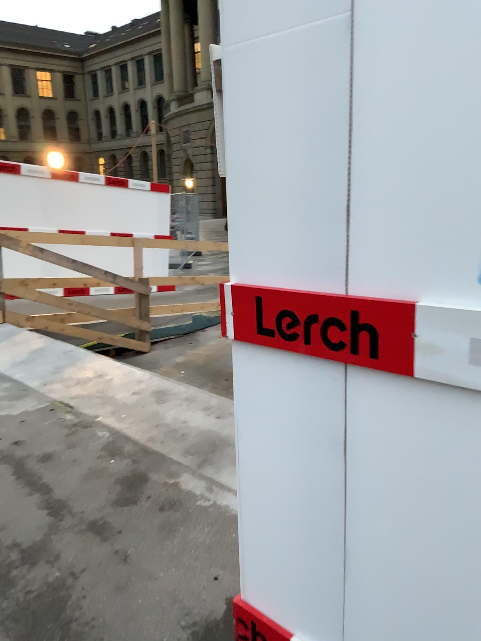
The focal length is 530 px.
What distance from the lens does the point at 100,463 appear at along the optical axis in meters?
2.70

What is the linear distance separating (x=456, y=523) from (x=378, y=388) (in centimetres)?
30

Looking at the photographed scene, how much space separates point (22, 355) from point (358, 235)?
3.99m

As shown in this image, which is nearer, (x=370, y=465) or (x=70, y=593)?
(x=370, y=465)

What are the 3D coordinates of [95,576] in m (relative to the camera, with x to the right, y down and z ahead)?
(-0.52, 0.95, 1.91)

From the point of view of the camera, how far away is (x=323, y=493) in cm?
128

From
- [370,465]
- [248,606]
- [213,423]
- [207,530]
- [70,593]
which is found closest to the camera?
[370,465]

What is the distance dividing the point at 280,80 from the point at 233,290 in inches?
20.3

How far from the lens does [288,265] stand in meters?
1.23

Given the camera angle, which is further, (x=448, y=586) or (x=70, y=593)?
(x=70, y=593)

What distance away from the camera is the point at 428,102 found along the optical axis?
0.93 metres

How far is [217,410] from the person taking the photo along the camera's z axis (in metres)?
3.27

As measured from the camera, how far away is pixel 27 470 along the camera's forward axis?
269 centimetres

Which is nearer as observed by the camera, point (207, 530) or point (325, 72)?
point (325, 72)

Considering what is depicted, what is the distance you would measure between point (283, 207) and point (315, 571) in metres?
0.91

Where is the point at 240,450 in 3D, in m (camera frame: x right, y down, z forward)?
(0.00, 0.38, 1.48)

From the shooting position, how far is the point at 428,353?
1.00m

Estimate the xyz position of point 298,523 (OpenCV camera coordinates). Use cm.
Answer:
(15, 54, 136)

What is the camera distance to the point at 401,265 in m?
1.02

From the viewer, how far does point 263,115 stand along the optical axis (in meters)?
1.19

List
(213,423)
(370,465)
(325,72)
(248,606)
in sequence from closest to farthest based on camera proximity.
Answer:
(325,72) < (370,465) < (248,606) < (213,423)

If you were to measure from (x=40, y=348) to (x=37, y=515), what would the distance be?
8.48 feet

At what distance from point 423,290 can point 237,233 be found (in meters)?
0.51
